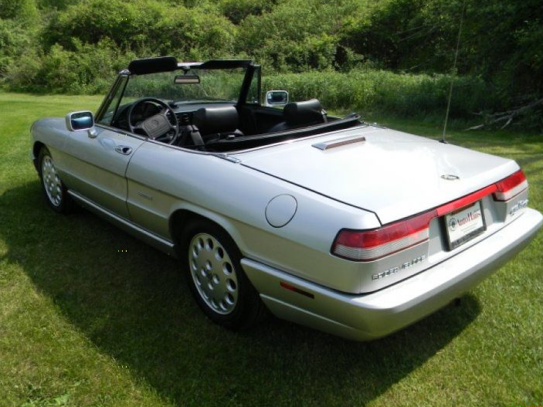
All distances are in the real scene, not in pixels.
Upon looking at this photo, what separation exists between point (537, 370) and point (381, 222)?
131 centimetres

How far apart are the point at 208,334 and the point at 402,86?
10587mm

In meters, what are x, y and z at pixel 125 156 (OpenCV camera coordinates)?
(-1.05, -0.34, 3.57)

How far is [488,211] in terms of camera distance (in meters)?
2.83

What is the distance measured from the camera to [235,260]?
109 inches

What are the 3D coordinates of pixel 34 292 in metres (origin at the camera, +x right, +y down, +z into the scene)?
(-1.68, 0.63, 3.51)

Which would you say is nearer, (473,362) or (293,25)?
(473,362)

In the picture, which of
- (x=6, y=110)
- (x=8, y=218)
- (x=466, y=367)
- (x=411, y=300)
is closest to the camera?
(x=411, y=300)

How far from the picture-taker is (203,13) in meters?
27.2

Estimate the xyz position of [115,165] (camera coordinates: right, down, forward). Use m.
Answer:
(-1.14, -0.28, 3.64)

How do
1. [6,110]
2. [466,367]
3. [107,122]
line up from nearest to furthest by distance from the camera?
[466,367], [107,122], [6,110]

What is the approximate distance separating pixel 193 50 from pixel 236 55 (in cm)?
226

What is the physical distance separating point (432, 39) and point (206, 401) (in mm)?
17883

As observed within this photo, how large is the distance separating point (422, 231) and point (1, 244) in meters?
3.63

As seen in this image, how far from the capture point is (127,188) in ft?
11.6

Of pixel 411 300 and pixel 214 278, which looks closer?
pixel 411 300

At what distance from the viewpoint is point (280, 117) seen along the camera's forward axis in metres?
4.18

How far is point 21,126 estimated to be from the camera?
1038 cm

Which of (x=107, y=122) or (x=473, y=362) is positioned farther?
(x=107, y=122)

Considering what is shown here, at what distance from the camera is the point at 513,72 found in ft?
33.4

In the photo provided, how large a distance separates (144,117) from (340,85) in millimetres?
10227

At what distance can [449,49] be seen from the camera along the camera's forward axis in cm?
1606

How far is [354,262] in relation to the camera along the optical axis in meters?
2.18
